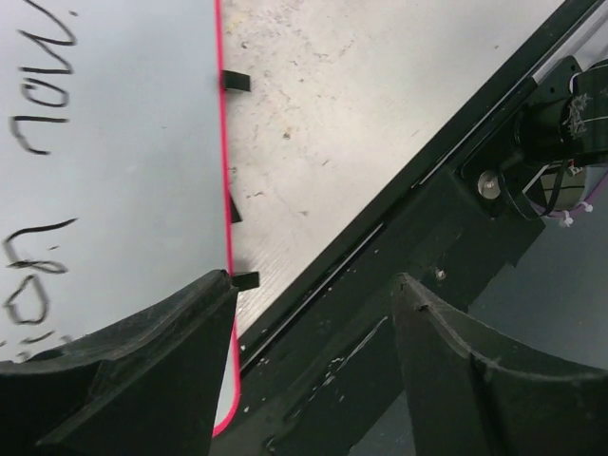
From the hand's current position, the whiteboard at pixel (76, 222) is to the left.
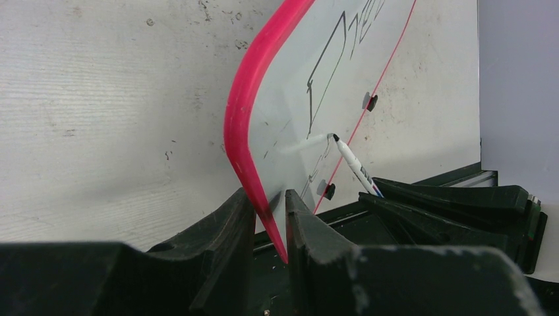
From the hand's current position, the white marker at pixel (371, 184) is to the right.
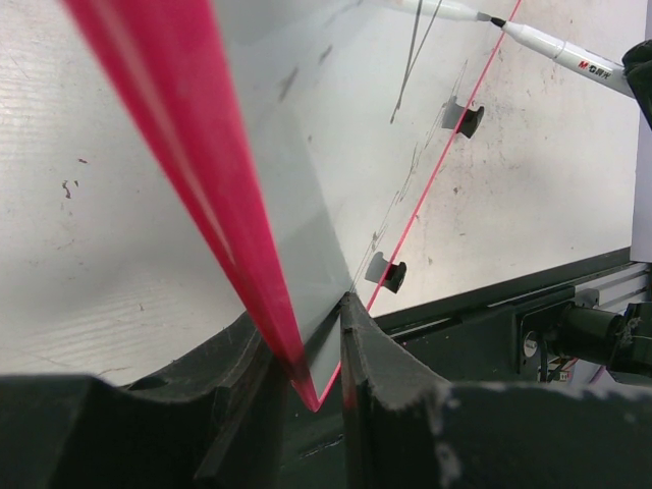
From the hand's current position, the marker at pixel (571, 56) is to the right.
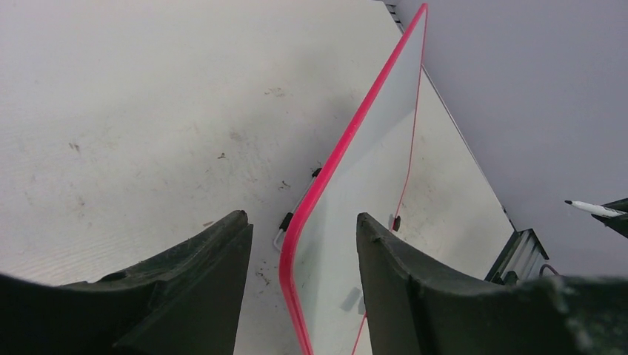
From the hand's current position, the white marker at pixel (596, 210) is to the right.
